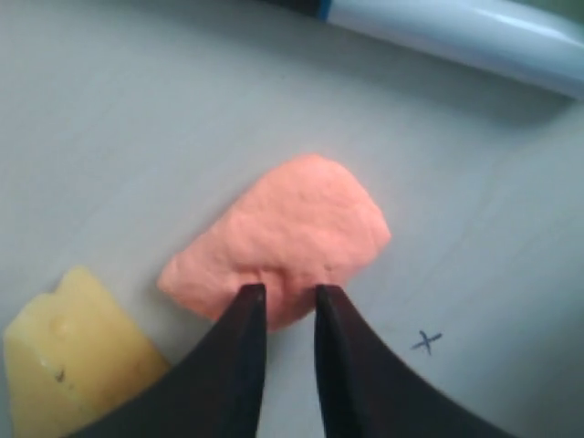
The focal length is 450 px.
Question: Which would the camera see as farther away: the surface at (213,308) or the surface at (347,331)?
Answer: The surface at (213,308) is the farther one.

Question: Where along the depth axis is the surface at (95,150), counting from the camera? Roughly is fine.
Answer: Roughly 13 cm.

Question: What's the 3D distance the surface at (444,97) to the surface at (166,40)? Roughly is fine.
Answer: Looks like 7 cm.

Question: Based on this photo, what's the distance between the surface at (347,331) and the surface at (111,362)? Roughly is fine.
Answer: Estimated: 7 cm.

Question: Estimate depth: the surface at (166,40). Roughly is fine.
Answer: About 12 cm from the camera.

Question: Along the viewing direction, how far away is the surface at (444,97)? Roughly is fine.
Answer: 12 cm, roughly.

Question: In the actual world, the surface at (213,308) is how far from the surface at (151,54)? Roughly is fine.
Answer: My estimate is 7 cm.

